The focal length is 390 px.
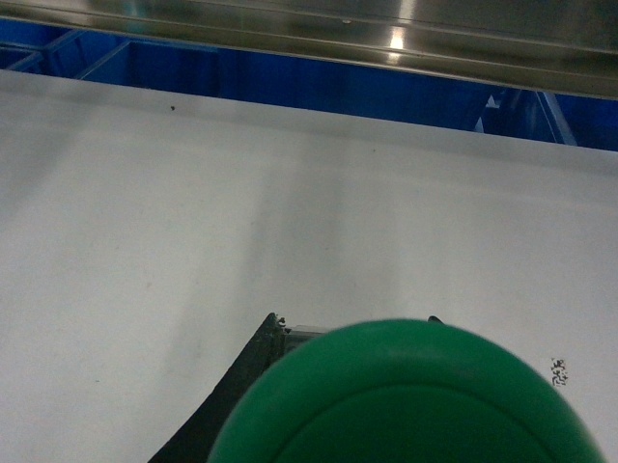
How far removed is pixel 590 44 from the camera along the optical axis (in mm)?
270

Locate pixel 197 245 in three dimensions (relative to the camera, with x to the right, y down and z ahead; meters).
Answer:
(-0.090, 0.005, 0.294)

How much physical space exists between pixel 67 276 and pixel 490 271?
0.310 meters

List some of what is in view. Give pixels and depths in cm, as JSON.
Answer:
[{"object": "green button", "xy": [406, 395], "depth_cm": 5.9}]

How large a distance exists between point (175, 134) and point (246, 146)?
0.069 meters

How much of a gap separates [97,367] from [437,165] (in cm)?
31.2

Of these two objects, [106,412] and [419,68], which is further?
[419,68]

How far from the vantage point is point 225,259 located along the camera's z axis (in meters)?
0.288

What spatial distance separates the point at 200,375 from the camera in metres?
0.240

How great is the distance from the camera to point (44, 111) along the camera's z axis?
37.4cm

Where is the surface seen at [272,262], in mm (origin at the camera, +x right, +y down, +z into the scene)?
(-32, 18, 288)

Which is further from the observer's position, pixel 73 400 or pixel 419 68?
pixel 419 68

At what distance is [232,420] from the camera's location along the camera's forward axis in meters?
0.061

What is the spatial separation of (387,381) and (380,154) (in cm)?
32.0

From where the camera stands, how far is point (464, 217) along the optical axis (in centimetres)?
32.1

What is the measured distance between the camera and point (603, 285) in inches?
11.47

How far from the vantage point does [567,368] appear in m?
0.254

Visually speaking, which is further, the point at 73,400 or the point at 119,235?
the point at 119,235
